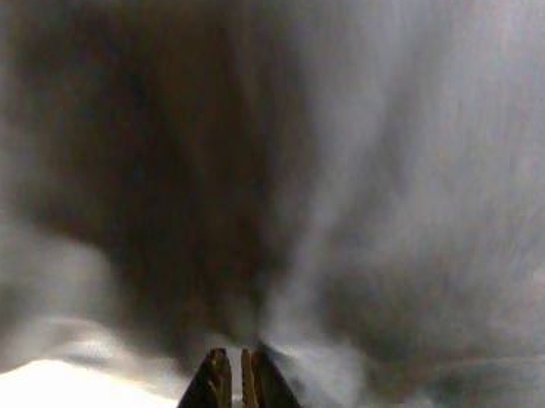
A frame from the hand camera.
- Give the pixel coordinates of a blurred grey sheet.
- [442, 154]
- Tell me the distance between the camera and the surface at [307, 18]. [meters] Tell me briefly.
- That's 0.086 metres.
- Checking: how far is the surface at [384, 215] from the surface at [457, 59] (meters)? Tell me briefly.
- Around 0.032 metres, point to point.
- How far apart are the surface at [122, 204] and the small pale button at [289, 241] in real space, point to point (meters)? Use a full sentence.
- I'd need a view that shows the small pale button, and this one doesn't.
